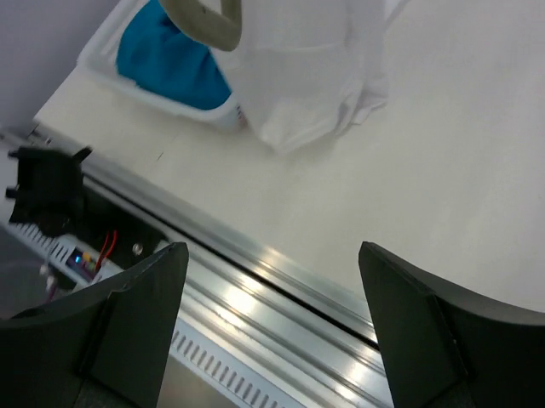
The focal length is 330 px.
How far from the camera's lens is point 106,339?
0.265 ft

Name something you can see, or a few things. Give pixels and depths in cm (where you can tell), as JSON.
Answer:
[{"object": "metal rail", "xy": [256, 280], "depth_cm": 41.6}, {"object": "t-shirt", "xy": [315, 76]}]

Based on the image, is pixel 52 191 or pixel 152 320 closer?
pixel 152 320

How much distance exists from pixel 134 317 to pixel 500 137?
47.7 cm

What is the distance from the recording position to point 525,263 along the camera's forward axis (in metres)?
0.365

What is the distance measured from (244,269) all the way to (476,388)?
369mm

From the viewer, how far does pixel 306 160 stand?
46.2 cm

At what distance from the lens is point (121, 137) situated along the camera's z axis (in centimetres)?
54.2

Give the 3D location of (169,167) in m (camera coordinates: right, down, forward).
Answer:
(-0.161, -0.060, 0.502)

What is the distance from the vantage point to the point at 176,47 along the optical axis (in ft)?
1.292

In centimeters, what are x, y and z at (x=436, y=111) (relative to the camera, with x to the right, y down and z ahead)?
(21.8, -13.1, 45.0)

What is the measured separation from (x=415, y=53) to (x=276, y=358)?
0.464 metres

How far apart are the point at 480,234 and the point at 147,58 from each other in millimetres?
461

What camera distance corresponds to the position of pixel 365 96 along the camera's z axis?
0.473 meters

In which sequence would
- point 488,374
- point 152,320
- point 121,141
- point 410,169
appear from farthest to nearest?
1. point 121,141
2. point 410,169
3. point 152,320
4. point 488,374

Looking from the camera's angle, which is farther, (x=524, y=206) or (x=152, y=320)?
(x=524, y=206)

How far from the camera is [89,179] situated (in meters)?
0.525

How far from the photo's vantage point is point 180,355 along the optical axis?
0.399 meters
